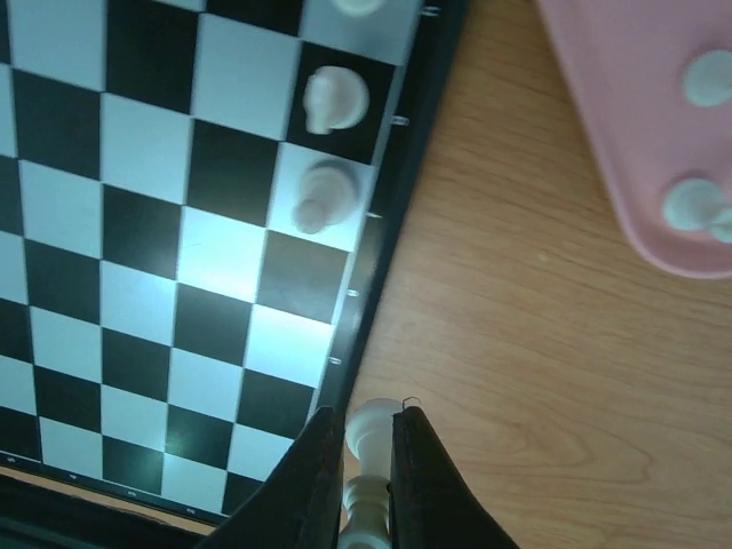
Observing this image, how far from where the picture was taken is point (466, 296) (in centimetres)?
18.1

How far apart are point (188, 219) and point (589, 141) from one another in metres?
0.145

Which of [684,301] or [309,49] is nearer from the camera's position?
[309,49]

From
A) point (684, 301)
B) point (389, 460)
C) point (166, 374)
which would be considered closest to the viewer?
point (389, 460)

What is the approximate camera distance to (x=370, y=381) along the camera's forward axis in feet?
0.664

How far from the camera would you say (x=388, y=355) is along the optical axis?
196mm

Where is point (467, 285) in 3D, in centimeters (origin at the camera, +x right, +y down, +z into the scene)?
(4.0, 0.5, 17.9)

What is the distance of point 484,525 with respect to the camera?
0.053 meters

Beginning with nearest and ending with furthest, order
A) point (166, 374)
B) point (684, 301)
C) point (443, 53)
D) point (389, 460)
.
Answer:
1. point (389, 460)
2. point (443, 53)
3. point (684, 301)
4. point (166, 374)

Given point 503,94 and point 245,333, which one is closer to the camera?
point 503,94

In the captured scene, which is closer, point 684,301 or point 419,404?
point 684,301

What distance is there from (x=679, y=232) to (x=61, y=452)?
290 millimetres

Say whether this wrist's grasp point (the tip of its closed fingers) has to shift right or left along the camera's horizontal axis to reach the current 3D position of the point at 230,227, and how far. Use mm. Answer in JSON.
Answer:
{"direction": "left", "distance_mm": 51}

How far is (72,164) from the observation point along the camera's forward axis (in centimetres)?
16.0

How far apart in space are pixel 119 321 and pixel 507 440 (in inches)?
7.04

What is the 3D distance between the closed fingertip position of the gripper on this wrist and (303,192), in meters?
0.086

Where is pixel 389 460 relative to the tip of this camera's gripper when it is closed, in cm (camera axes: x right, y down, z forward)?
(0.4, 0.7, 0.1)

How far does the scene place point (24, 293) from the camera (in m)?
0.185

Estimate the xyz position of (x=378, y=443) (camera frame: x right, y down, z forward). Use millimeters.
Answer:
(3, 39, 102)

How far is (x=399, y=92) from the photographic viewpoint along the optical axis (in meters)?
0.139

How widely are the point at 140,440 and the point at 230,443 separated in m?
0.046

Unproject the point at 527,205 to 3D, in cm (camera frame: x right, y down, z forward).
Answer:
(5.9, -2.5, 16.4)

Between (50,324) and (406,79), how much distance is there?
0.580ft

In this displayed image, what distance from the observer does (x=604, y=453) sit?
203 millimetres

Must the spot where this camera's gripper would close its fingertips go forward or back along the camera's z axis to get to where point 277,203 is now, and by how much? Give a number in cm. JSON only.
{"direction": "forward", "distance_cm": 6.2}

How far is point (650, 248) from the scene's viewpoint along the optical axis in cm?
15.1

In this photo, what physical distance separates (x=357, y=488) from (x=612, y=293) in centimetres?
13.4
